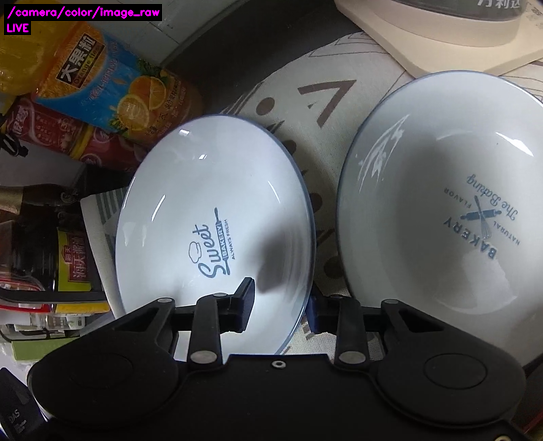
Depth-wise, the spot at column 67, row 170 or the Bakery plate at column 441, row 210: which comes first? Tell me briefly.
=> The Bakery plate at column 441, row 210 is closest.
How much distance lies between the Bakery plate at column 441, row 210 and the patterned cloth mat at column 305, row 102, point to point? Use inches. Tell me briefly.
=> Estimated: 4.8 inches.
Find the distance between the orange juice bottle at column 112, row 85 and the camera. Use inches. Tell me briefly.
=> Roughly 5.5 inches from the viewpoint.
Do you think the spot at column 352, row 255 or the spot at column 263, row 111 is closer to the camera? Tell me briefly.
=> The spot at column 352, row 255 is nearer the lens.
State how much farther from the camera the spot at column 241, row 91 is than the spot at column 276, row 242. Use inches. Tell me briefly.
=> My estimate is 1.4 inches.
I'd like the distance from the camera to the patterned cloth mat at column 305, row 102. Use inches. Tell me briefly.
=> That's 6.8 inches.
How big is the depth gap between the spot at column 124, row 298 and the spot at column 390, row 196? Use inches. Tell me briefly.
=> Depth difference is 2.5 inches.
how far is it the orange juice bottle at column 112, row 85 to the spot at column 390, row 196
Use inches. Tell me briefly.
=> My estimate is 8.3 inches.
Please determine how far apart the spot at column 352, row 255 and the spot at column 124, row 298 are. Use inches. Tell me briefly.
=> Around 7.9 inches, point to point.
